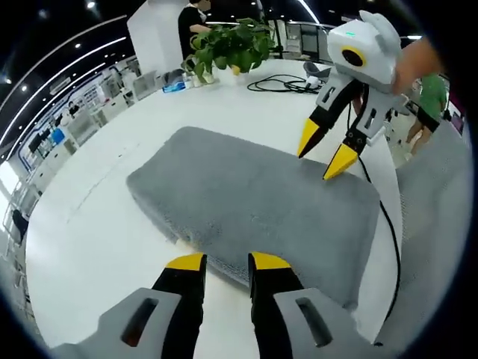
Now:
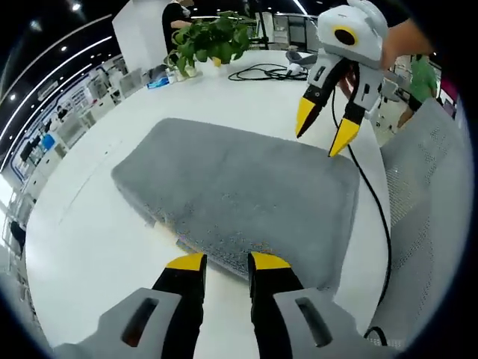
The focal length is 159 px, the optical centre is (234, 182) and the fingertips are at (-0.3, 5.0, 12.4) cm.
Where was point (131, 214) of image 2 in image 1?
[148, 226]
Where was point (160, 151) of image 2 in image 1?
[181, 161]
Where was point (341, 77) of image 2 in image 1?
[355, 97]
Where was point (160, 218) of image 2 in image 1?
[185, 236]
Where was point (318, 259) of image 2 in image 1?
[335, 278]
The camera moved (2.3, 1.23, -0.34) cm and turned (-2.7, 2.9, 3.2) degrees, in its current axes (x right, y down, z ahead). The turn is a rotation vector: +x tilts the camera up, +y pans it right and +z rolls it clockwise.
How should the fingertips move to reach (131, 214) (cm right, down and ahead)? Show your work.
In image 1: (148, 226)
Lens distortion: too large to triangulate
Depth ≈ 18.8 cm
Right of the camera ≈ -14.6 cm
Down from the camera ≈ 4.6 cm
Offset = (right, down, depth) − fingertips = (-14.6, 4.6, 18.8) − (-0.3, 5.0, 12.4) = (-14.3, -0.4, 6.4) cm
Is that point where the fingertips would close? no
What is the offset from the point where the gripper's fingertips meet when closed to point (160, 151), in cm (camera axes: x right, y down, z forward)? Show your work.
In image 1: (181, 161)
Lens distortion: too large to triangulate
Depth ≈ 24.4 cm
Right of the camera ≈ -12.4 cm
Down from the camera ≈ -5.2 cm
Offset = (right, down, depth) − fingertips = (-12.4, -5.2, 24.4) − (-0.3, 5.0, 12.4) = (-12.1, -10.2, 12.0) cm
Is that point where the fingertips would close? no
